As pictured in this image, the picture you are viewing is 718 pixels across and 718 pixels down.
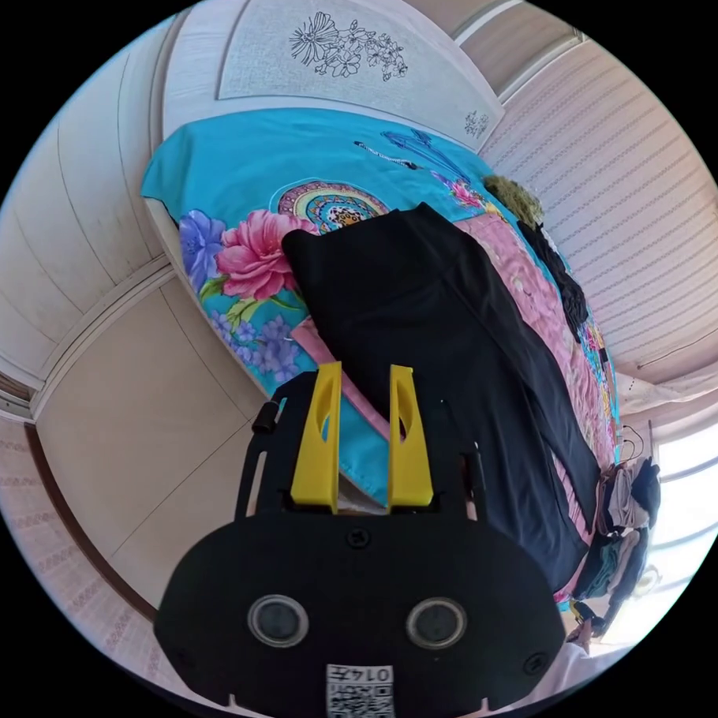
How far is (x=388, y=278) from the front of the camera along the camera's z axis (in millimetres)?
270

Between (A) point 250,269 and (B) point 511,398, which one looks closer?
(A) point 250,269

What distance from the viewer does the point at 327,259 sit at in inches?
9.73

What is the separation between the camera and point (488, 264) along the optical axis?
36.2 centimetres

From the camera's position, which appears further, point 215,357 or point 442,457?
point 215,357

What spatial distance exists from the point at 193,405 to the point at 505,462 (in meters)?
0.865

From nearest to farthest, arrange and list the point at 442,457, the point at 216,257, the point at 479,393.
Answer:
the point at 442,457 → the point at 216,257 → the point at 479,393

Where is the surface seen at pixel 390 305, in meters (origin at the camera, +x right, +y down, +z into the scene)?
(0.038, -0.063, 0.257)

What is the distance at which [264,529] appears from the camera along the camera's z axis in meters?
0.045

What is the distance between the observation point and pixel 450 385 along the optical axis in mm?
260

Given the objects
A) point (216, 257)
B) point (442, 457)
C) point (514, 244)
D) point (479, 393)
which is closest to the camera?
point (442, 457)

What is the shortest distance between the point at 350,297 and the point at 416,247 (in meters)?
0.154

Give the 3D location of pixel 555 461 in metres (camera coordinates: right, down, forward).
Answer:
(0.421, 0.220, 0.328)

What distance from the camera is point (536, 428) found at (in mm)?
302

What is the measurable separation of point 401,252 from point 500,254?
404 millimetres

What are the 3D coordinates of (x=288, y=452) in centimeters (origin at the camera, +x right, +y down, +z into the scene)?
(-2.5, 3.3, 7.2)

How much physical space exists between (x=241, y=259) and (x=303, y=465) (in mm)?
255

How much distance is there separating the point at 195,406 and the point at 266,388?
0.600m

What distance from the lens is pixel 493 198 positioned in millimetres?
793

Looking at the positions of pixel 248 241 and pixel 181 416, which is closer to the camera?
pixel 248 241

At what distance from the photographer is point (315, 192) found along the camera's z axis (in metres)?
0.283

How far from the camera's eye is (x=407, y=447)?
0.243ft

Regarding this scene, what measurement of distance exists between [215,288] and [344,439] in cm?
23.5
